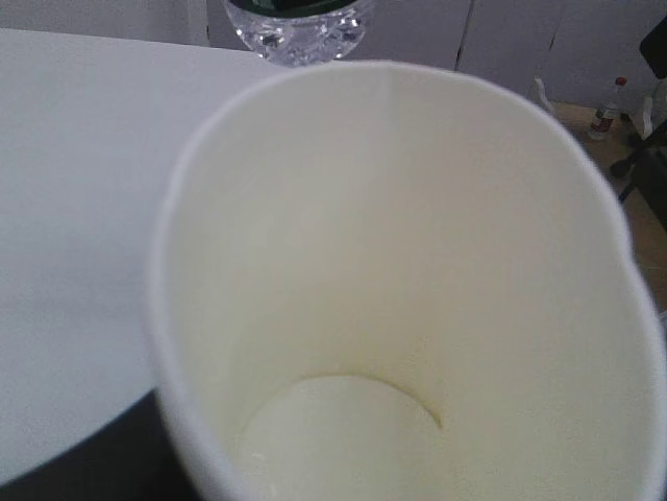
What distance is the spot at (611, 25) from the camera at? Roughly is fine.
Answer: 177 cm
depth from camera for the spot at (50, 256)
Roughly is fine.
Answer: 27 cm
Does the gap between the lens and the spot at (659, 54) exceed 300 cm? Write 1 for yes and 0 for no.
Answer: 0
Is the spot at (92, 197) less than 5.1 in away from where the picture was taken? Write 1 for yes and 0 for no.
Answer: 0
